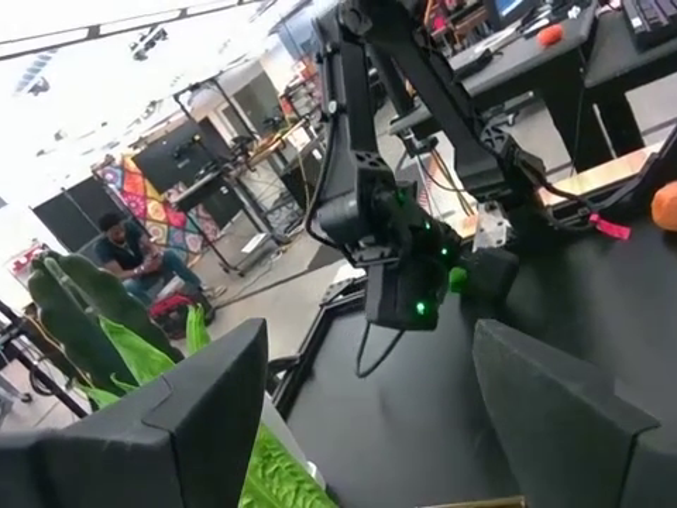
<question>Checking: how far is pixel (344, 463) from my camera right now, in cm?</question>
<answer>50 cm.</answer>
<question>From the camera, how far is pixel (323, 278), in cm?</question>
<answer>315 cm.</answer>
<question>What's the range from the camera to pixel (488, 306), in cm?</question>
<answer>58 cm.</answer>
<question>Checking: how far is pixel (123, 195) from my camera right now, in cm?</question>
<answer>403 cm.</answer>
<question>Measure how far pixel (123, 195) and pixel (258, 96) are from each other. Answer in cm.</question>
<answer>186 cm.</answer>
